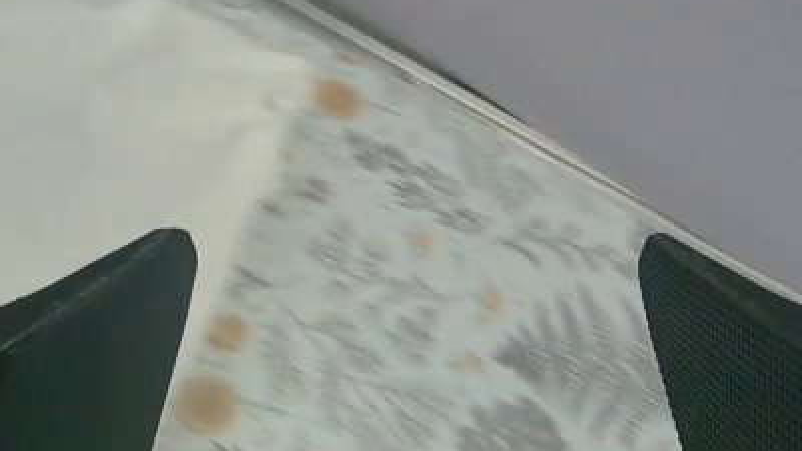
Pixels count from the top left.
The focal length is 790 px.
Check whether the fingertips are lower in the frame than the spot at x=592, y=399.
No.

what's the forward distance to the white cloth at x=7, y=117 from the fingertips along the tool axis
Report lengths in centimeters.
Depth-wise, along the approach, the white cloth at x=7, y=117 lies in front of the fingers by 19.3 cm.

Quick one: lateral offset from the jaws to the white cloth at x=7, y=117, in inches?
Measured left/right from the fingertips, the white cloth at x=7, y=117 sits 8.4 in left.

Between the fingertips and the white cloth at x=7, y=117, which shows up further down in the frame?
The fingertips are further down in the frame.

